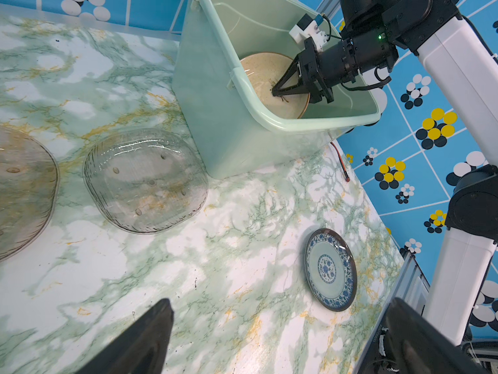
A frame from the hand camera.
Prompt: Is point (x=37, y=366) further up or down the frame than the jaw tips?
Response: down

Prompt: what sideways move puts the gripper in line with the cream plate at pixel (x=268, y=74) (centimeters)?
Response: 1.4 to the left

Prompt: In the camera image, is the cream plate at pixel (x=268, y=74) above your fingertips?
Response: yes

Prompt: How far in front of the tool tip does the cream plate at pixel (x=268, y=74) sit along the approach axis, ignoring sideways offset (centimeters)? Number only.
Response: 38.3

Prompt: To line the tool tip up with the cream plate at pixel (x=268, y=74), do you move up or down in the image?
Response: up

